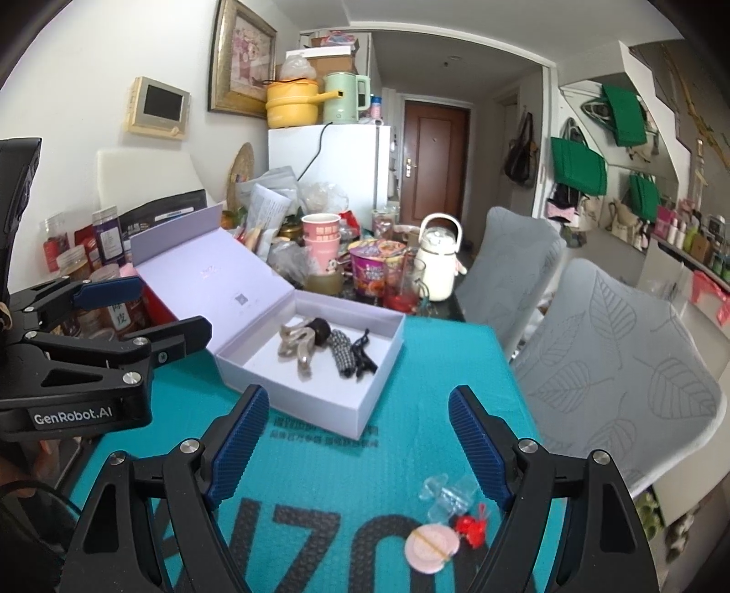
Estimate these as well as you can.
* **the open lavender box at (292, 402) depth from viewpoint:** 330 millimetres.
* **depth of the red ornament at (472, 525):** 199 millimetres.
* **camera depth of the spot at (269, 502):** 238 millimetres.
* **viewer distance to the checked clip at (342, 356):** 419 millimetres.
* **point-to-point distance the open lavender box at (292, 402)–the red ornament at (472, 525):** 253 millimetres.
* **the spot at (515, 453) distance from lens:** 68 millimetres.
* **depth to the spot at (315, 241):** 586 millimetres.
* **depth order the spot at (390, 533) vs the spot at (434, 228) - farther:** The spot at (434, 228).
